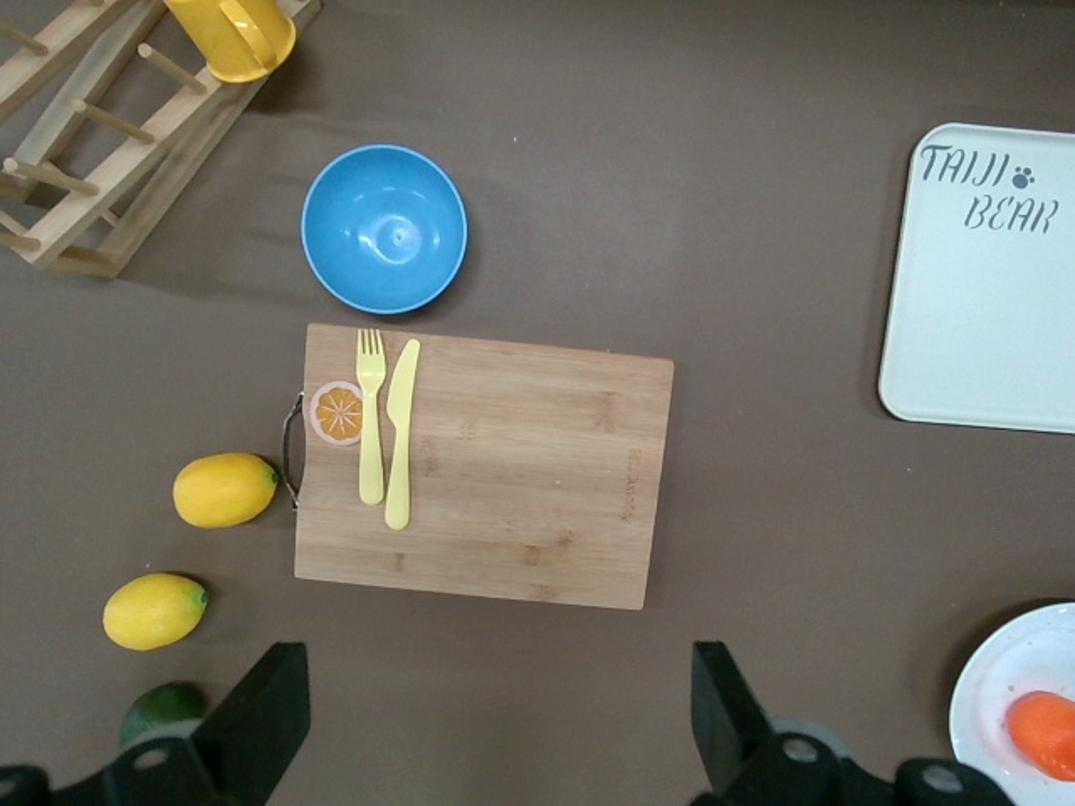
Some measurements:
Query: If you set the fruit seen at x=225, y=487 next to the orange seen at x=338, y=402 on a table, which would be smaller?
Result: The orange.
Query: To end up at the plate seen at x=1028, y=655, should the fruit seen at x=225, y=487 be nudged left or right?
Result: Right.
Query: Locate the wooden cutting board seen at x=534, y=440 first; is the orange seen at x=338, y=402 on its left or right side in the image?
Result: Left.
